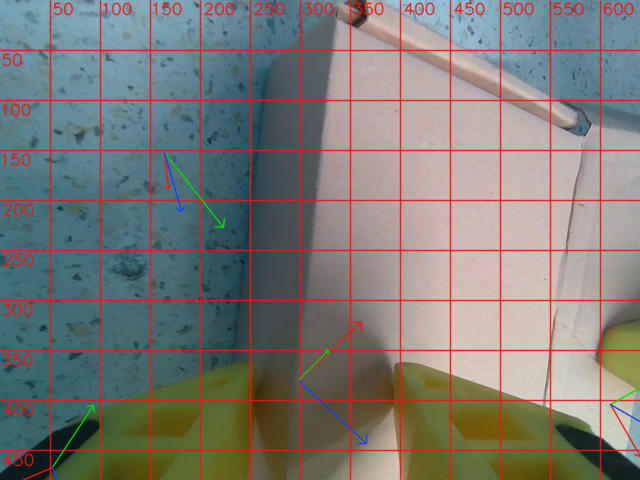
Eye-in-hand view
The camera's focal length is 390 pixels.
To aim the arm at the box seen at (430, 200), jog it 2.5 centimetres right and 3.8 centimetres up.
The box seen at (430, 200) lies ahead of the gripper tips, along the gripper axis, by 2.3 centimetres.
